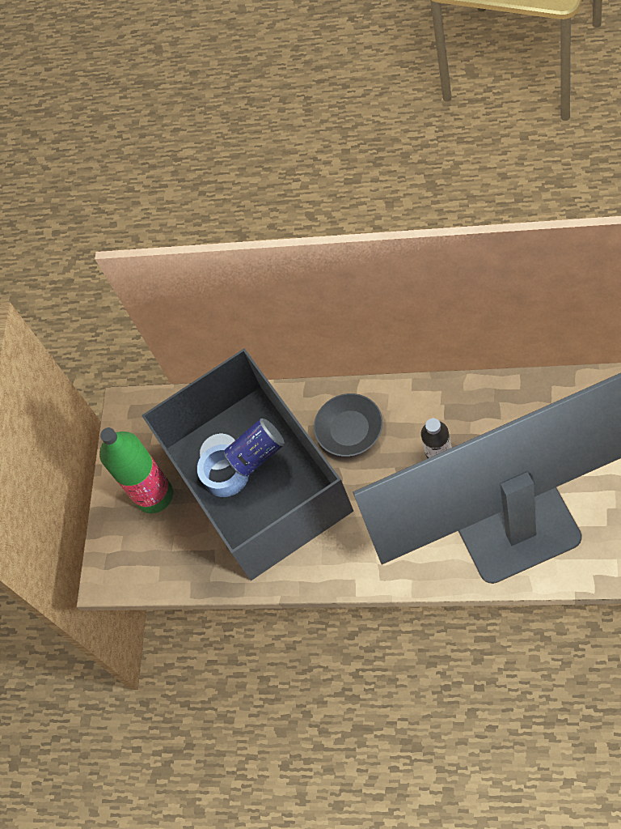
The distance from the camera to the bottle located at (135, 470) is 2.48m.
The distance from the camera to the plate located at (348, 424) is 2.66m.
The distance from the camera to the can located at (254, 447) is 2.53m.
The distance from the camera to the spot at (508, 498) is 2.25m.
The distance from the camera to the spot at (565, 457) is 2.26m.
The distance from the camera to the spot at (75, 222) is 3.94m.
